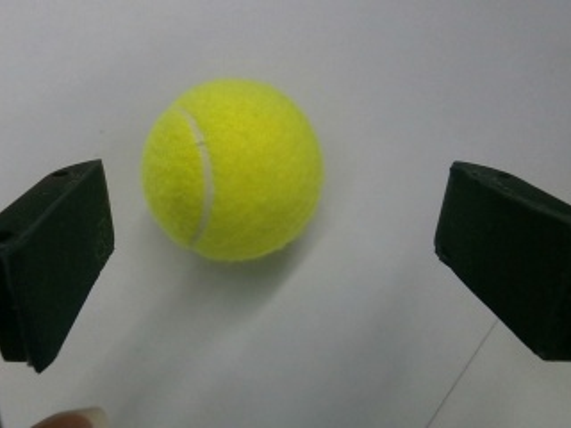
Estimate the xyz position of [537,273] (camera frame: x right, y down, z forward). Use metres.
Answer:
(0.047, 0.011, 0.076)

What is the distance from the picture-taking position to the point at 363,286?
6.73 inches

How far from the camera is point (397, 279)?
175 millimetres

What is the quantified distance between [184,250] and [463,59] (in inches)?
7.58

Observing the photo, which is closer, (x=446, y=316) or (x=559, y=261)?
(x=559, y=261)

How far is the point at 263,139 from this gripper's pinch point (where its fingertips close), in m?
0.021

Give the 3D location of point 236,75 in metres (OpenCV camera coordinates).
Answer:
(-0.026, -0.073, 0.201)

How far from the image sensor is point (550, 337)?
75mm

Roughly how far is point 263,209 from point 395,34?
0.550 feet

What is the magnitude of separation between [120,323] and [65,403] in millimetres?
33

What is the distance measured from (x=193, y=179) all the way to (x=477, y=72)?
193mm

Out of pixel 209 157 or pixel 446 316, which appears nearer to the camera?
pixel 209 157

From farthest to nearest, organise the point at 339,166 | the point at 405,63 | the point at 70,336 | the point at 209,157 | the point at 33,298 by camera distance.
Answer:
the point at 405,63 → the point at 339,166 → the point at 70,336 → the point at 209,157 → the point at 33,298

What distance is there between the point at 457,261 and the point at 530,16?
0.239 meters

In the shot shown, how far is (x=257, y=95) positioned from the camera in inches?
4.93

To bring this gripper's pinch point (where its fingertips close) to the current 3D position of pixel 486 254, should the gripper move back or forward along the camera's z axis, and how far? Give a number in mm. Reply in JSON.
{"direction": "back", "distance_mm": 20}

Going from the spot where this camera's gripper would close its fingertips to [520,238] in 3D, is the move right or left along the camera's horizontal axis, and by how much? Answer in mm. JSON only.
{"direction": "right", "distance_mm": 51}

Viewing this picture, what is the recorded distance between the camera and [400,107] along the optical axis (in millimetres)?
212

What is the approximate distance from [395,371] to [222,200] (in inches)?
4.04

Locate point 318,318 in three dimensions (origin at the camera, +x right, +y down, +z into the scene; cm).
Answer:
(1.3, 4.3, 16.2)

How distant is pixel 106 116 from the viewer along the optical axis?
18.0 cm

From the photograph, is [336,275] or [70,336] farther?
[336,275]

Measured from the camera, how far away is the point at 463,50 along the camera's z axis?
236 mm

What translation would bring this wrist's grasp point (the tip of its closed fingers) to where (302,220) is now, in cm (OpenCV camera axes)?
(1.1, 0.7, 2.8)

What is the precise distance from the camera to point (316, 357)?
0.157 m

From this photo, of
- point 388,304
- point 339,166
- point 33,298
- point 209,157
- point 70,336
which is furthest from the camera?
point 339,166

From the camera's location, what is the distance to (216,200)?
11.7 cm
